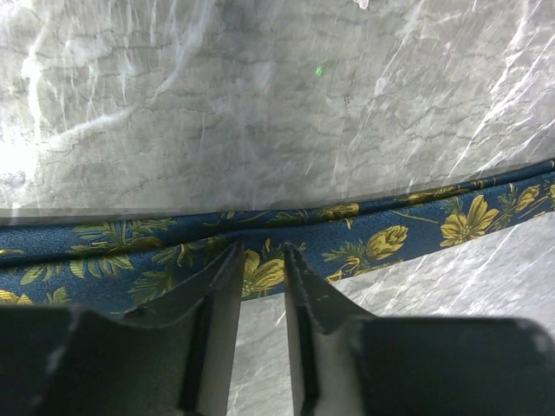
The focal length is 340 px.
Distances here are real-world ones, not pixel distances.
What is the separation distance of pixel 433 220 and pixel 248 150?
0.120 metres

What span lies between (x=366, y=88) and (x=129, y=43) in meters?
0.092

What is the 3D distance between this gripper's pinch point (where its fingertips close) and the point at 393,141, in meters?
0.081

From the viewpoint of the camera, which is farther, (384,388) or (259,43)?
(259,43)

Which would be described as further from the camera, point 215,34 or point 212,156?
point 212,156

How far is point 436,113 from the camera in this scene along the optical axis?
0.165m

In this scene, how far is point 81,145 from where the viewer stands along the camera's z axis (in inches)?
4.34

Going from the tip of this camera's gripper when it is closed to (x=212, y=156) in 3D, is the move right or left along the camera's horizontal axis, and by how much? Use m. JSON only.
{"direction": "left", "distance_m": 0.019}

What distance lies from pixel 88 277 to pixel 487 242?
0.837 feet

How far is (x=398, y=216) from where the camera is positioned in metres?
0.180

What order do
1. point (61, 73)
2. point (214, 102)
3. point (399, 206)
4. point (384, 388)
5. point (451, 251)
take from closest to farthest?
1. point (384, 388)
2. point (61, 73)
3. point (214, 102)
4. point (399, 206)
5. point (451, 251)

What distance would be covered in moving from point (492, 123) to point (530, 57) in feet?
0.115

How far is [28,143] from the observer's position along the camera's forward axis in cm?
10.4

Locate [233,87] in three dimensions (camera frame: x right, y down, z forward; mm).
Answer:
(-15, -44, 121)

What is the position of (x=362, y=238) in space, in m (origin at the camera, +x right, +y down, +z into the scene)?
(0.045, 0.015, 0.177)

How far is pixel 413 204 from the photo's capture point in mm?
186

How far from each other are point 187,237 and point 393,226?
10.8 centimetres

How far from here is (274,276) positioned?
0.166 m

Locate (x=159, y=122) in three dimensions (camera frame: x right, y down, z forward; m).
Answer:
(-0.040, -0.030, 0.117)

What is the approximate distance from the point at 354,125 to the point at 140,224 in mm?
98

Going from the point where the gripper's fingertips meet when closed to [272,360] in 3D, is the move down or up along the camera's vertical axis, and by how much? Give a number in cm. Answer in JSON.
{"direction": "down", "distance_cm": 7.6}

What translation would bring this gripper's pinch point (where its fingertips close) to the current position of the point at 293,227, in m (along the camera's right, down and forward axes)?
(0.014, -0.010, 0.008)

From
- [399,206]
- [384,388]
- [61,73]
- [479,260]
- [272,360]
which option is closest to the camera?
[384,388]

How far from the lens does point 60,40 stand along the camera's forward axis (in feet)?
0.312

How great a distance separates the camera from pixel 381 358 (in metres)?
0.031

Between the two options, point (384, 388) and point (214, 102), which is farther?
point (214, 102)

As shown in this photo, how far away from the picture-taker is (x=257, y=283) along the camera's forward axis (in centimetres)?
16.5
